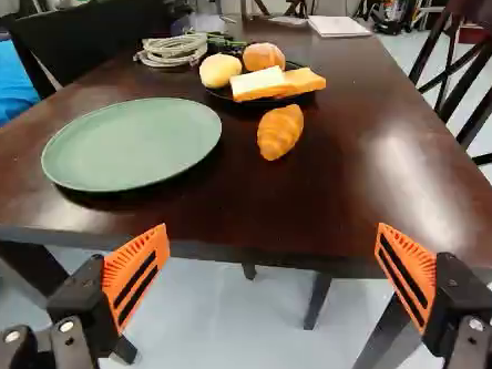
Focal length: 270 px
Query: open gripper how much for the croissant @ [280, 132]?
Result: 3.1 inches
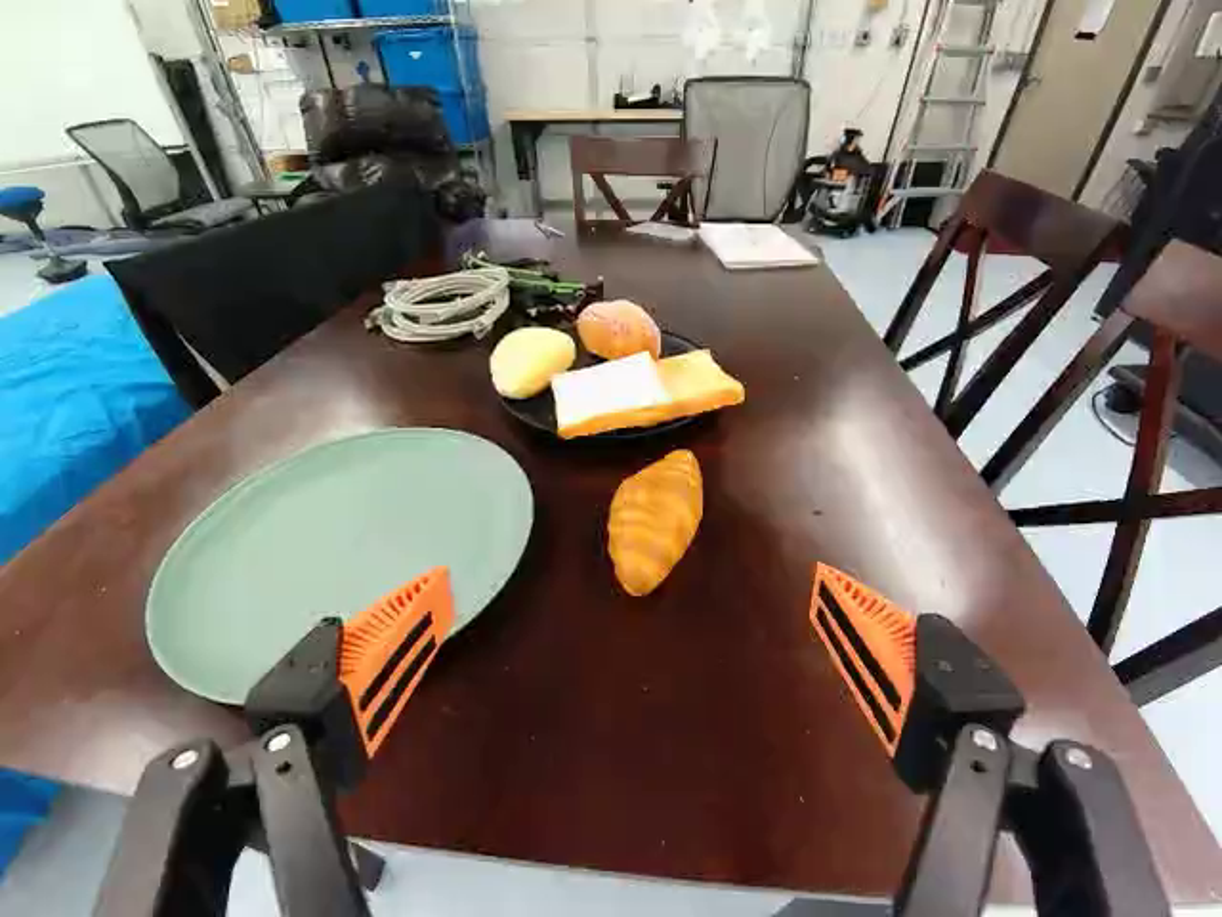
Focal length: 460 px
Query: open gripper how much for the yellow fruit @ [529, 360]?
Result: 2.6 inches
